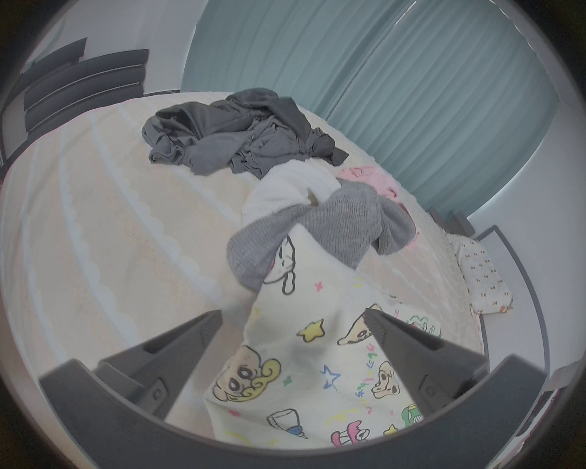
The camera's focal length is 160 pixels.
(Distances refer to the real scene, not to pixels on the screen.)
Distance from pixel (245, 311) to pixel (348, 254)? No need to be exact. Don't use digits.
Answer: Eleven centimetres
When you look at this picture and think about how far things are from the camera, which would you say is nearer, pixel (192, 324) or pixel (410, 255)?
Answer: Pixel (192, 324)
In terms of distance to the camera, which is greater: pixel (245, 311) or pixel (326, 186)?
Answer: Pixel (326, 186)
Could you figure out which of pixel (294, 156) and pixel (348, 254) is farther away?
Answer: Pixel (294, 156)
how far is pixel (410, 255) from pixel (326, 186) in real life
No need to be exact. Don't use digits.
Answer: Thirty-five centimetres
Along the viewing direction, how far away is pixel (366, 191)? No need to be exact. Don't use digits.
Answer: Eighteen centimetres
